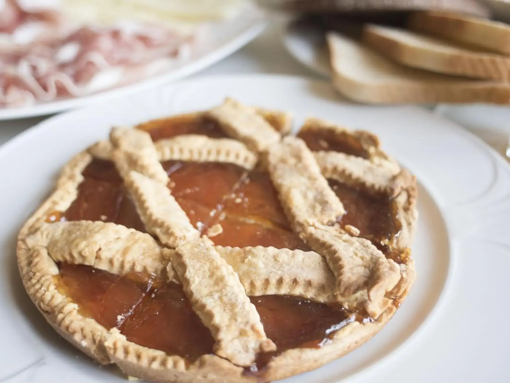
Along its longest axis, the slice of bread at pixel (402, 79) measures 11 cm.
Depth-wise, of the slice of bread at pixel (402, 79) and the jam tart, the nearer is the jam tart.
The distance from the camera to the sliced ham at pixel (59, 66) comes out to 53 cm.
